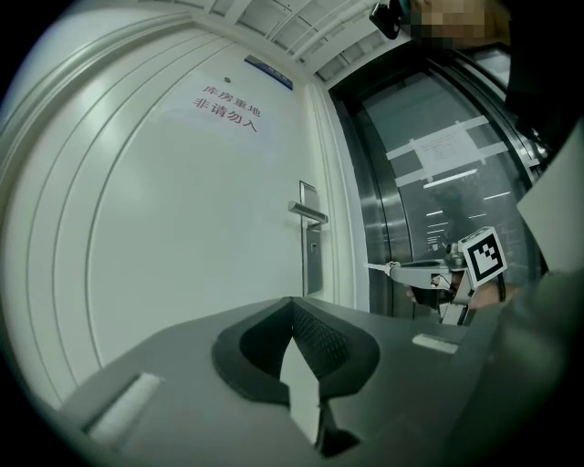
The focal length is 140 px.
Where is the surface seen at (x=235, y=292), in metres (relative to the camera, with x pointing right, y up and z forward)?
(-0.110, -0.116, 0.237)

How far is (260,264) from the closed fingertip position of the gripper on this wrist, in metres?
0.190

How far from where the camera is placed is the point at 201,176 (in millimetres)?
230

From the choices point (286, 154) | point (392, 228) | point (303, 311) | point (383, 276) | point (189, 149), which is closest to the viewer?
point (303, 311)

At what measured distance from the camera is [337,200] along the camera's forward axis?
1.515 feet

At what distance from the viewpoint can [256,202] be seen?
0.997ft

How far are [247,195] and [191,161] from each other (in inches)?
5.43

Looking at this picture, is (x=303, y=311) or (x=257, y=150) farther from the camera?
(x=257, y=150)

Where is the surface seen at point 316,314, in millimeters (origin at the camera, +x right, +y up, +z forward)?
(14, -53, 79)

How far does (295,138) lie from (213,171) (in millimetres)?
345

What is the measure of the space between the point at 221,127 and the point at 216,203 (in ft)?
0.682

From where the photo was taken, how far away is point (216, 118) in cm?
26.3

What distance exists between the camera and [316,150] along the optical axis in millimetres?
510

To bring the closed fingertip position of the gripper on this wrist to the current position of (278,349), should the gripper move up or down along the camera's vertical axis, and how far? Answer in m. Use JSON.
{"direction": "down", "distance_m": 0.035}

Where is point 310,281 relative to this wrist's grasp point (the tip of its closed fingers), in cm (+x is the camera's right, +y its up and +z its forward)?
(3.7, -8.1, 24.2)

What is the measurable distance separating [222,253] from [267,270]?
104mm

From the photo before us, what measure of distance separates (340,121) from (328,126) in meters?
0.393

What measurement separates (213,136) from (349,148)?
2.574 feet

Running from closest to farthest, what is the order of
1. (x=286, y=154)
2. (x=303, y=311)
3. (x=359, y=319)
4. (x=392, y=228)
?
(x=359, y=319)
(x=303, y=311)
(x=286, y=154)
(x=392, y=228)

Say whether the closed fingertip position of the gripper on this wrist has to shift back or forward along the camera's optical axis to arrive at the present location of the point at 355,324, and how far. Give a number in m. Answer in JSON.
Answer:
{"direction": "back", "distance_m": 0.046}

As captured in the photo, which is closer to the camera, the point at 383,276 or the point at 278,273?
the point at 278,273

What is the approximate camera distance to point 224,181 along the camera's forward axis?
26.1 centimetres

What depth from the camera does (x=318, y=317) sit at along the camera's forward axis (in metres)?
0.075

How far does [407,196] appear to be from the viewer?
1.931ft

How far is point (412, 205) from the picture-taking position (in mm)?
564

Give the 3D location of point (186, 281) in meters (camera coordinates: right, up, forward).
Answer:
(-0.177, -0.083, 0.186)

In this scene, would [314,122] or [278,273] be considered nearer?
[278,273]
